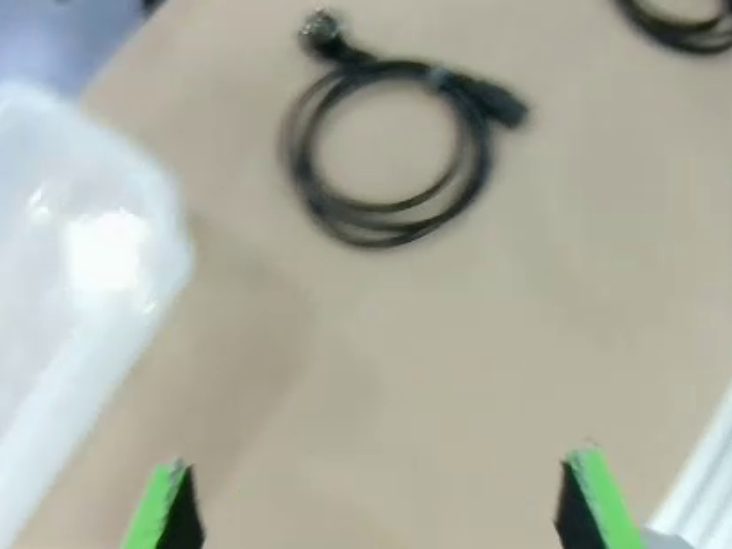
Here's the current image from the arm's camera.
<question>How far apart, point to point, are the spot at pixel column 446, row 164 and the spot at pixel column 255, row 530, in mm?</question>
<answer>303 millimetres</answer>
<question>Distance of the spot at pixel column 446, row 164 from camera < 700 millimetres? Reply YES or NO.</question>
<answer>YES</answer>
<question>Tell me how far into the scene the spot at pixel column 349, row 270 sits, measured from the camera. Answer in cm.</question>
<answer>47.0 centimetres</answer>
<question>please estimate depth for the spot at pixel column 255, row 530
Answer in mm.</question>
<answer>419 millimetres</answer>
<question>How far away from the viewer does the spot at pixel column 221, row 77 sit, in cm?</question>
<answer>53.7 centimetres</answer>
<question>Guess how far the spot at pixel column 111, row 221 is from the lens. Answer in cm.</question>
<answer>49.8 centimetres</answer>
